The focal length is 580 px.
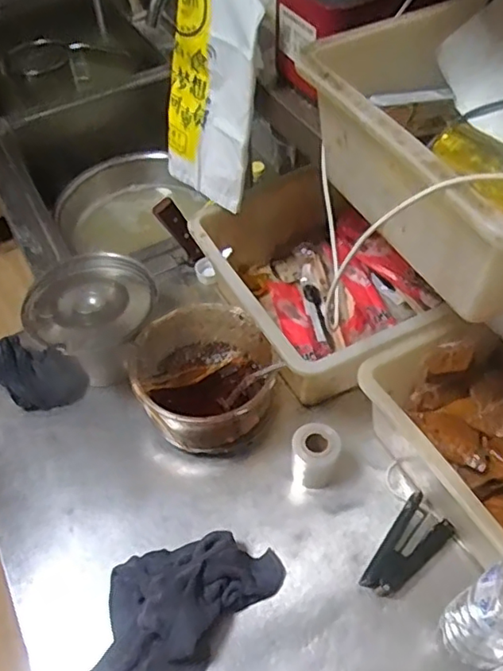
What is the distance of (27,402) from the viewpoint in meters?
0.749

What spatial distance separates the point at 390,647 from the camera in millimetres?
582

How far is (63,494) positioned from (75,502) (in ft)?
0.066

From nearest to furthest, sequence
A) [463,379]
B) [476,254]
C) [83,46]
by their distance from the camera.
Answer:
[476,254] → [463,379] → [83,46]

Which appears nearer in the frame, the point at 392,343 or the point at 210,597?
the point at 210,597

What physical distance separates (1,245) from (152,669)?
1.829 metres

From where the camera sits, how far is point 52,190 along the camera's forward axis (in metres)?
1.389

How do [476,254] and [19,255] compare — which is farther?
[19,255]

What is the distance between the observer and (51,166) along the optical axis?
1344 millimetres

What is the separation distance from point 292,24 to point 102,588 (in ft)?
2.152

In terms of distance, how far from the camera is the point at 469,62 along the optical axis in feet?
1.839

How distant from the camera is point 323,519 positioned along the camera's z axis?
26.05 inches

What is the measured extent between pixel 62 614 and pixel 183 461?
0.229 metres

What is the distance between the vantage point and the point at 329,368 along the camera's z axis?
0.661m

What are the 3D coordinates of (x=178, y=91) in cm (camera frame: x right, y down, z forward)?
(-9.5, -31.0, 77.3)

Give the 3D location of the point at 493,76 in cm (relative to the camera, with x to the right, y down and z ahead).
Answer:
(21.6, -23.1, 56.8)

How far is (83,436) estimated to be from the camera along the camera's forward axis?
0.752m

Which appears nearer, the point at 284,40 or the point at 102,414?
the point at 284,40

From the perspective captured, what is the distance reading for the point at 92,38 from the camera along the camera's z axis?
1.622m

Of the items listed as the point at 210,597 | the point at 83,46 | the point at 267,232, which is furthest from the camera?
the point at 83,46

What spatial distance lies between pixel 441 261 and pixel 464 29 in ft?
0.774

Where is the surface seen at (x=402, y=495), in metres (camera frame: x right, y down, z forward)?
(0.178, 0.190, 0.690)

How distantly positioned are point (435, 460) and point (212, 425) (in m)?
0.236
